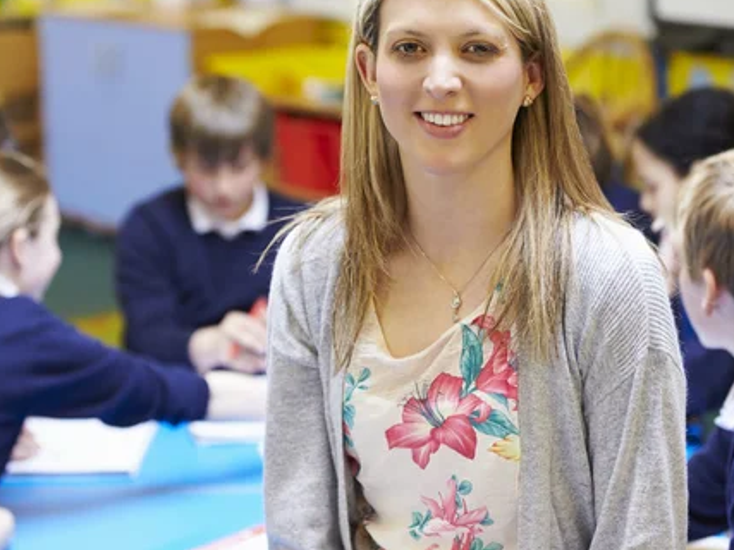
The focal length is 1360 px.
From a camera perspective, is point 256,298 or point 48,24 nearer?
point 256,298

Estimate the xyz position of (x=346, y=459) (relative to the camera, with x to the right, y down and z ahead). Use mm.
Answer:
(-23, 202, 1491)

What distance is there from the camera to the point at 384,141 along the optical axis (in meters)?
1.49

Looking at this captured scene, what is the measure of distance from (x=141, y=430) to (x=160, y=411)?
23 centimetres

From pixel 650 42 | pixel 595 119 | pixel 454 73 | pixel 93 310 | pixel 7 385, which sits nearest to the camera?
pixel 454 73

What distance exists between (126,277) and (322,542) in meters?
1.58

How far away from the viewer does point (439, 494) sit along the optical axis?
144 cm

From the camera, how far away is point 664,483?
1.35m

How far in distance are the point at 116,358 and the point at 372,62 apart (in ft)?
3.05

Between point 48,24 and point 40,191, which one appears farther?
point 48,24

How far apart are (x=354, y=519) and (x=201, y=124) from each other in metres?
1.50

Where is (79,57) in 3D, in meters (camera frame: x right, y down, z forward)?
(-1.24, -0.94, 5.91)

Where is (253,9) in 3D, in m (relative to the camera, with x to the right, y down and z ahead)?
(-0.48, -1.14, 5.83)

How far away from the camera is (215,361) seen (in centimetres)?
267

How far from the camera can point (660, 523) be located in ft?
4.44

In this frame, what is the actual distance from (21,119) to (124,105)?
37.3 inches

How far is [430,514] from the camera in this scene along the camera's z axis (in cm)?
145

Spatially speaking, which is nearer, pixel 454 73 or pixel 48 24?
pixel 454 73

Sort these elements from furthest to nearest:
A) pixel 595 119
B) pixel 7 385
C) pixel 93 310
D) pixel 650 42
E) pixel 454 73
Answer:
pixel 93 310 → pixel 650 42 → pixel 595 119 → pixel 7 385 → pixel 454 73

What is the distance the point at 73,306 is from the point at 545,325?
161 inches

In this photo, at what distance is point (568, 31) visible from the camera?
4.48 metres

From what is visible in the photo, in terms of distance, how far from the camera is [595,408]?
4.50ft

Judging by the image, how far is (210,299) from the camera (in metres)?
3.01
